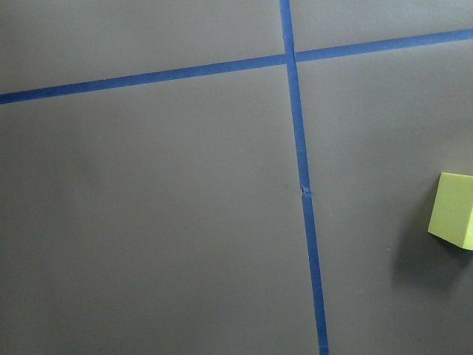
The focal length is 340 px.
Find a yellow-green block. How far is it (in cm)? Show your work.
Location: (451, 220)
Edges: (450, 241), (458, 175)
Size in pixels = √((458 − 450)² + (241 − 175)²) = 66 px
Physical size ≈ 6.2 cm
Depth = focal length × physical size ÷ size in pixels = 340 × 6.2 ÷ 66 = 31.9 cm
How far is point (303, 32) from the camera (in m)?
0.34
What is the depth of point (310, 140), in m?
0.35
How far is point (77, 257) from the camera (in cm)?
36.6
